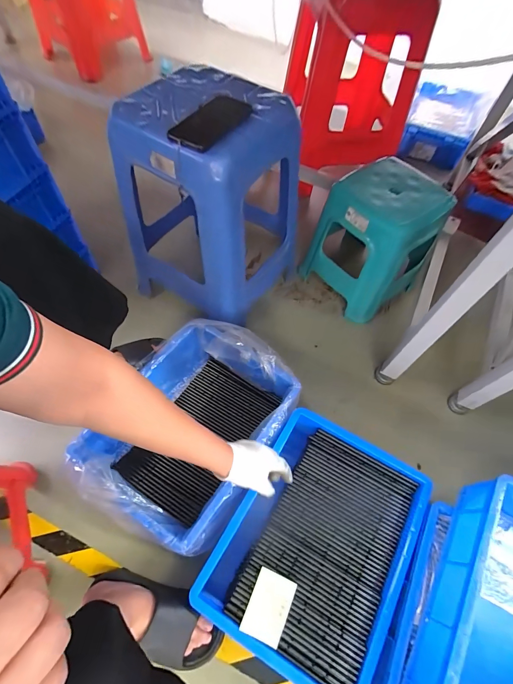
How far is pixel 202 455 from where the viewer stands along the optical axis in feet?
1.271

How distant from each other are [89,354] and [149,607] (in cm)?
43.1

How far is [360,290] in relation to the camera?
856 mm

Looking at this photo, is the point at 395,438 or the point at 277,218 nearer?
the point at 395,438

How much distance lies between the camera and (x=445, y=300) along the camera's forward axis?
58.0cm

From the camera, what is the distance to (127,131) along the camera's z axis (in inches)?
23.33

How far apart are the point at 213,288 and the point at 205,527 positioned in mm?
528

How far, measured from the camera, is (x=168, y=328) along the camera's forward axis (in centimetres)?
105.9

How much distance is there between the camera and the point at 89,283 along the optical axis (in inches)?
20.70

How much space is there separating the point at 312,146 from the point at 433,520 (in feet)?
3.707

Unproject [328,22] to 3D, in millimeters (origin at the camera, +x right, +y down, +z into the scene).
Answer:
(174, -760, 892)

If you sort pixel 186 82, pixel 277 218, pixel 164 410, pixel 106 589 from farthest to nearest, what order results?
1. pixel 277 218
2. pixel 186 82
3. pixel 106 589
4. pixel 164 410

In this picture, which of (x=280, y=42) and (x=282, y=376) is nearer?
(x=282, y=376)

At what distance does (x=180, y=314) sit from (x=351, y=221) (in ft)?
1.935

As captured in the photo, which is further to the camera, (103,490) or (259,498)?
(259,498)

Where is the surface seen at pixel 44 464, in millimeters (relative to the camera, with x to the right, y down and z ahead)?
(-491, 293, 664)

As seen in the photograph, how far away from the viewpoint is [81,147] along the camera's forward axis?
132.6cm

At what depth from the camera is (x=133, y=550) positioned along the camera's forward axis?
0.555 metres

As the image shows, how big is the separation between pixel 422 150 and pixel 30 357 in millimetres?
1471

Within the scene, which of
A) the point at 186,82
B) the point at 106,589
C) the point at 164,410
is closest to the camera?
the point at 164,410

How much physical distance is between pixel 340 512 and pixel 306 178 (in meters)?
0.945

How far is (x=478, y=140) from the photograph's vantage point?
1.061 metres

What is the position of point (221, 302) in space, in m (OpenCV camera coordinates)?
(-0.089, -0.084, 0.791)
